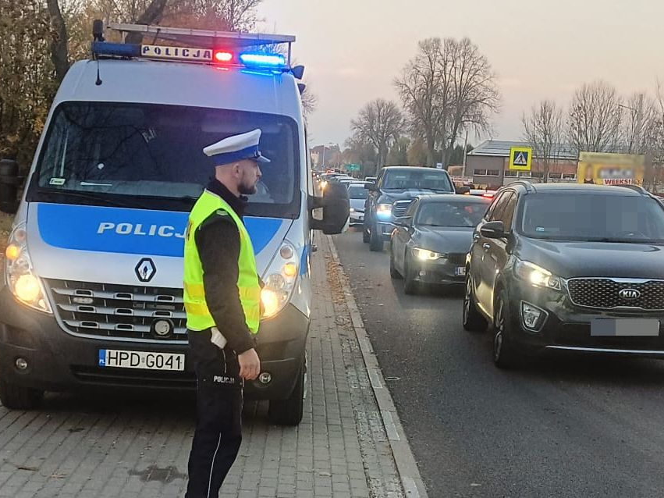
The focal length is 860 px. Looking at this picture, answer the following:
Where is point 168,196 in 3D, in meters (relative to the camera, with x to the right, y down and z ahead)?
(-1.15, -0.37, 6.08)

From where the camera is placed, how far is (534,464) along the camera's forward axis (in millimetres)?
5542

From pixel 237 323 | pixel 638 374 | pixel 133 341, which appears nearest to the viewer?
pixel 237 323

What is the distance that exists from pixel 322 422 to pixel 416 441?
0.70 m

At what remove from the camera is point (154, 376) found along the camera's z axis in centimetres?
538

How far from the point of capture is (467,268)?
10833mm

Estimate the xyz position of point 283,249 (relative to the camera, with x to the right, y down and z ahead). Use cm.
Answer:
(-32, 0, 560)

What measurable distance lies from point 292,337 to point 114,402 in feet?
5.79

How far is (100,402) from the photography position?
6423 millimetres

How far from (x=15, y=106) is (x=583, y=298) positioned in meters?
18.7

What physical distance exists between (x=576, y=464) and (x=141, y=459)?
2773 millimetres

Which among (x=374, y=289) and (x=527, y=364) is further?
(x=374, y=289)

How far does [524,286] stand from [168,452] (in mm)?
3821

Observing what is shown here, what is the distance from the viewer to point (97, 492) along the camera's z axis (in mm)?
4622

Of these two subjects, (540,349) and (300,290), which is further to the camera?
(540,349)

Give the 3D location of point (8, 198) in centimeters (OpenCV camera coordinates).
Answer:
(-240, -37, 642)

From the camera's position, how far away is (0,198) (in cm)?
643

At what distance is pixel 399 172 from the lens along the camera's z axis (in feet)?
76.8

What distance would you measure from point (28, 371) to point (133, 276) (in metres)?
0.97

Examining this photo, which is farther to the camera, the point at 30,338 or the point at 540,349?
the point at 540,349

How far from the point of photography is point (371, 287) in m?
14.9

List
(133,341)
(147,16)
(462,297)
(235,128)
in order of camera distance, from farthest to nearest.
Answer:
(147,16) > (462,297) > (235,128) > (133,341)

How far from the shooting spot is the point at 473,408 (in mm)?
6908
